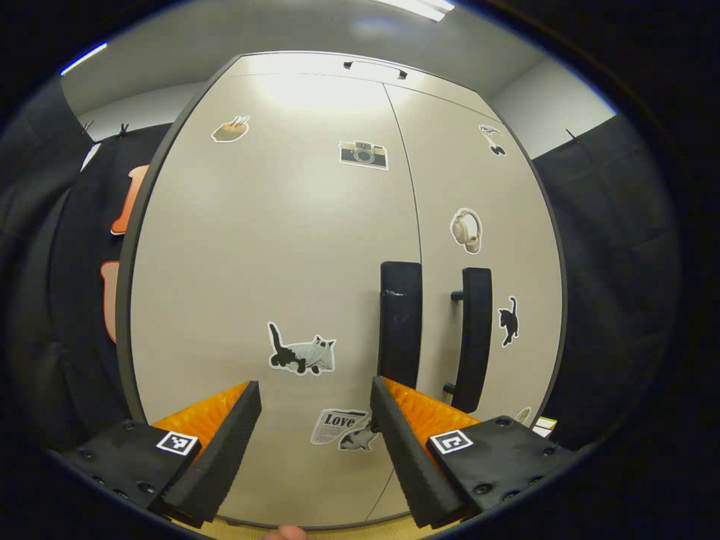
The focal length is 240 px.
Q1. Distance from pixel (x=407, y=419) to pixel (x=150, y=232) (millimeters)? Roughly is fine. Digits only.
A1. 260

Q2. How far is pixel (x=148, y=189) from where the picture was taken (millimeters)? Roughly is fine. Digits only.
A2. 156

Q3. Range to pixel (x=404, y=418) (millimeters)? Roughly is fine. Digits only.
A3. 96

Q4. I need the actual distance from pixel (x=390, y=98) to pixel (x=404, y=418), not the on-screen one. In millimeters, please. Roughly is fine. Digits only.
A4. 462

